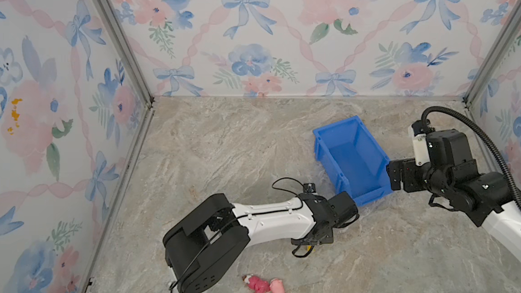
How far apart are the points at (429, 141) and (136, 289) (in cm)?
76.0
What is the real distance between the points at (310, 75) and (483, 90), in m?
0.61
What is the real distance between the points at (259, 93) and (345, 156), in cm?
40.8
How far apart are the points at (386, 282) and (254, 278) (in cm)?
32.5
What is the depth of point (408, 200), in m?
0.97
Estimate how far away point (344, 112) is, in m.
1.19
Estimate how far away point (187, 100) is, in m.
1.22
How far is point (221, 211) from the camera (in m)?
0.51
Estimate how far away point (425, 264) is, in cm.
86.3
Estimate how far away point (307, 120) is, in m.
1.17
